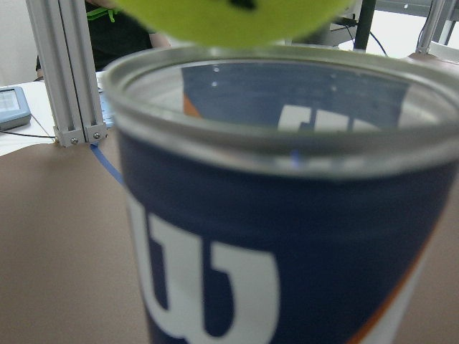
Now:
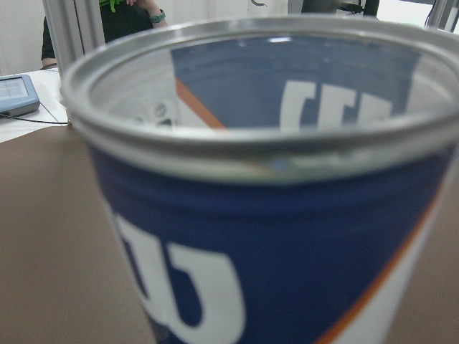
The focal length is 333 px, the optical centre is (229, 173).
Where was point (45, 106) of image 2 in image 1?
[37, 119]
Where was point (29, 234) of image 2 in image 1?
[6, 260]
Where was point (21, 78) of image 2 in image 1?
[14, 90]
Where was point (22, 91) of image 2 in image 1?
[14, 104]
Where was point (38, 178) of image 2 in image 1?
[21, 198]
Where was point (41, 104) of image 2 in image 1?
[32, 117]
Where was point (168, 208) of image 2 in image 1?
moved
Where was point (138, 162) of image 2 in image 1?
moved
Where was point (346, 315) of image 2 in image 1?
out of view
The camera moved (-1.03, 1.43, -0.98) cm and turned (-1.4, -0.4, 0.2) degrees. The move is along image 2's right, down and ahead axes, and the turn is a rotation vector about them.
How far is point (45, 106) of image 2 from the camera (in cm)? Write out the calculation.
In image 1: (37, 119)
Lens distortion: small
Corrected for the turn = (37, 119) rotated by (1.4, 0.4, -0.2) degrees = (39, 112)
Disparity in x = 39 - 45 = -6 px, too small to triangulate
Depth: about 81.6 cm
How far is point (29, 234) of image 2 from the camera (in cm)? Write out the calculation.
In image 1: (6, 260)
Lens distortion: small
Corrected for the turn = (6, 260) rotated by (1.4, 0.4, -0.2) degrees = (11, 252)
Disparity in x = 11 - 29 = -18 px
Pixels from centre = 11 - 229 = -218 px
Depth = (focal length * move right - pixels from centre * move ahead) / disparity = (333 * (-1.03) - (-218) * (-0.98)) / (-18) = (-342.99 - 213.64) / (-18) = -556.63 / (-18) = 30.9 cm
